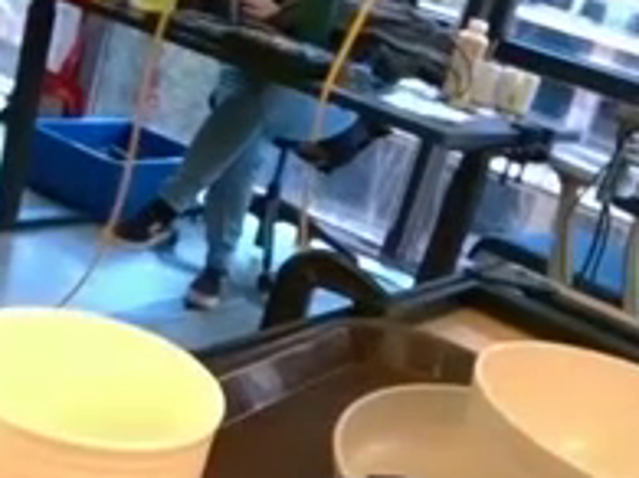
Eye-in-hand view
Prompt: I need to know: is the spot at <155, 194> over 2 metres from the camera? (yes/no)
Response: yes

Prompt: Is the spot at <93, 456> located more distant from the camera compared to the spot at <260, 279>? (yes/no)
Response: no

Prompt: What depth would a depth sensor at the camera report for the spot at <47, 126>?
Response: 3.42 metres

Prompt: So how far is the spot at <516, 371> from the spot at <93, 456>?
Response: 0.25 metres

Prompt: Between the spot at <581, 27> and the spot at <40, 253>, which is further from where the shot was taken?
Response: the spot at <581, 27>

